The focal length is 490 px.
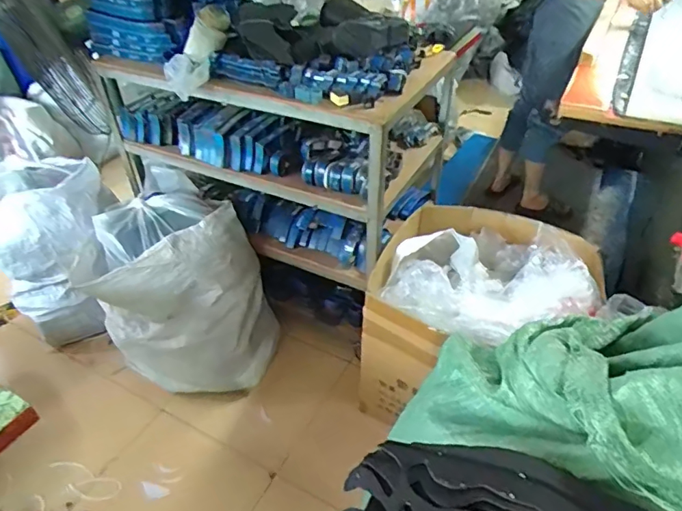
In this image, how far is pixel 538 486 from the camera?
0.51 meters

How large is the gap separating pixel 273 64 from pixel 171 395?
1144 mm

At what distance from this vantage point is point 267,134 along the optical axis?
1636 millimetres

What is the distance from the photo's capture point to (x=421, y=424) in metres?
0.86

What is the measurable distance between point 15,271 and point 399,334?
1240 mm

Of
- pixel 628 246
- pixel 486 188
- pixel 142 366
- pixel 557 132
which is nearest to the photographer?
pixel 142 366

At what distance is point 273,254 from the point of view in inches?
72.42

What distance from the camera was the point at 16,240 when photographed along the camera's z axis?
1.56 meters

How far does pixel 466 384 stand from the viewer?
0.88m

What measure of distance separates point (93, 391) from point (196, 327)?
0.49 m

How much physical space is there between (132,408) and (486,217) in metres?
1.37

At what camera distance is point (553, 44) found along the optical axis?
1938 mm

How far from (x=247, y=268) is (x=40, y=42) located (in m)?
0.94

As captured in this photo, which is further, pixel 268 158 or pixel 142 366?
pixel 142 366

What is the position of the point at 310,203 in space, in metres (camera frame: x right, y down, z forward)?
(-0.097, -0.167, 1.580)

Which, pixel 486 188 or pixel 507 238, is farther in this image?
pixel 486 188

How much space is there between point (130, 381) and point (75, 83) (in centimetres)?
101.3

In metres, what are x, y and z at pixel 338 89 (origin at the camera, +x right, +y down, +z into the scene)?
(-0.006, -0.460, 1.358)

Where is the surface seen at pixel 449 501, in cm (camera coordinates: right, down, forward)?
(11.0, 25.0, 49.8)

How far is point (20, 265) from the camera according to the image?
155.5 cm

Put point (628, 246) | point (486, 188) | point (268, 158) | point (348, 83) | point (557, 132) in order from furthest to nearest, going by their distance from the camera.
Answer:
1. point (486, 188)
2. point (628, 246)
3. point (557, 132)
4. point (268, 158)
5. point (348, 83)

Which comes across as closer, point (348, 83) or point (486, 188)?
point (348, 83)

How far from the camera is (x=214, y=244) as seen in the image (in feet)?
5.19
